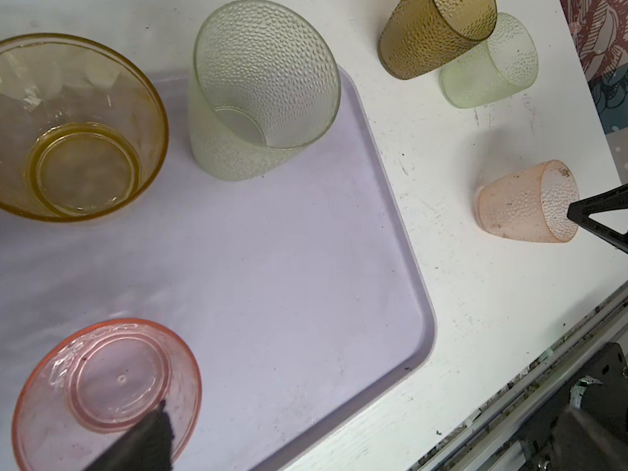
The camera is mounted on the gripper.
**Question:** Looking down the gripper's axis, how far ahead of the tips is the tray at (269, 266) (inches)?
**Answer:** 7.5in

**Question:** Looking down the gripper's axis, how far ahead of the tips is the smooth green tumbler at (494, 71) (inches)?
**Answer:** 12.1in

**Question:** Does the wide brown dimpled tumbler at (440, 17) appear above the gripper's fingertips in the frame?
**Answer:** yes

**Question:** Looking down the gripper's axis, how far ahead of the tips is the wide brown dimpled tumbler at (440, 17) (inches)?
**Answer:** 10.8in

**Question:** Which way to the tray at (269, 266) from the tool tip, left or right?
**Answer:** left

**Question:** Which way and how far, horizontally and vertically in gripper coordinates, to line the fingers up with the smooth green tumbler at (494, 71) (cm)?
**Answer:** right by 12.5cm and up by 2.8cm

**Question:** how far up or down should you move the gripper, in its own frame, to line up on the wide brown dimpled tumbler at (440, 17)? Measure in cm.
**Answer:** up by 7.2cm

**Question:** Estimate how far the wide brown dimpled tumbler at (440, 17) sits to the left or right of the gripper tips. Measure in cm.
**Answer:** right by 6.5cm

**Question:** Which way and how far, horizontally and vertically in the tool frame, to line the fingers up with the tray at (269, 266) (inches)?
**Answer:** left by 2.7in and down by 3.5in

